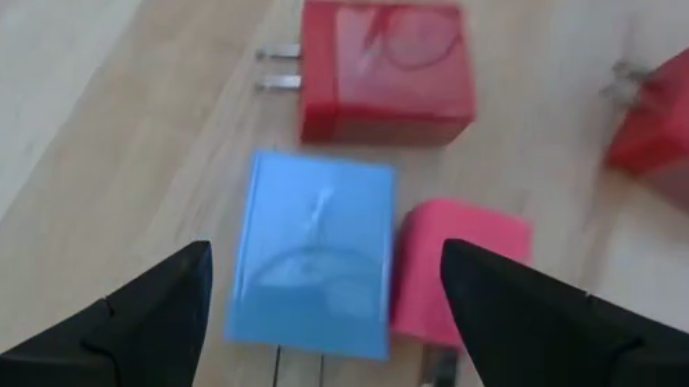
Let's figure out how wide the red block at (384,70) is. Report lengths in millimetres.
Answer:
That'd be about 60 mm.
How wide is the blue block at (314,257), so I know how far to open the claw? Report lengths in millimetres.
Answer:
45 mm or so.
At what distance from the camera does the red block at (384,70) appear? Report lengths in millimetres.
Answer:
I'd say 155 mm.
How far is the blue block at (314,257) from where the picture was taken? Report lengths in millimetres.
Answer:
Close to 131 mm.
